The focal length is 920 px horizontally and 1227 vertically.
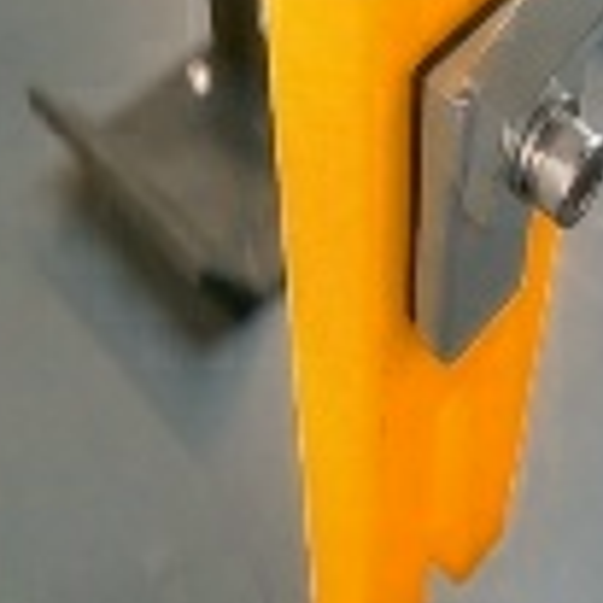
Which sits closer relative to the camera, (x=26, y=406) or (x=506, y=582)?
(x=506, y=582)

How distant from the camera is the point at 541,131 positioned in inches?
4.65

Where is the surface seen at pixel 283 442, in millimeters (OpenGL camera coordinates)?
(-6, -40, -345)

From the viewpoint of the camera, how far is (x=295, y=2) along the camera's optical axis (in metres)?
0.122

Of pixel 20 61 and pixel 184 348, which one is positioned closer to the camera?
pixel 184 348

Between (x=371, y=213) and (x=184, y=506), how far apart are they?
21.9 cm

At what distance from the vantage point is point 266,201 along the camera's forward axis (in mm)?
406

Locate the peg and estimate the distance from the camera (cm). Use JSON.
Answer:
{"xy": [389, 283], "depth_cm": 14.1}

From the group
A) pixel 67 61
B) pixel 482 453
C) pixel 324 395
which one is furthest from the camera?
pixel 67 61

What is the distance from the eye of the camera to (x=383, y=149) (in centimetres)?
12.6

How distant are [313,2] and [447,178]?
0.98 inches

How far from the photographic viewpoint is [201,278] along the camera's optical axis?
349 mm

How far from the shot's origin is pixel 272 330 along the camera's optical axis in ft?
1.232

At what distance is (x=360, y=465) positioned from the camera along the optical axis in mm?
167

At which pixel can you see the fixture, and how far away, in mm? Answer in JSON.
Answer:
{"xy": [184, 166], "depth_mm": 422}

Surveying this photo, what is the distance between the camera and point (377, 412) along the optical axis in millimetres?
157

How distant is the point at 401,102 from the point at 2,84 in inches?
15.51

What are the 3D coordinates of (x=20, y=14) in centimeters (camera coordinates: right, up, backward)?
(-14.9, 11.4, -50.8)

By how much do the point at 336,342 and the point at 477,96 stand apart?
0.152 ft
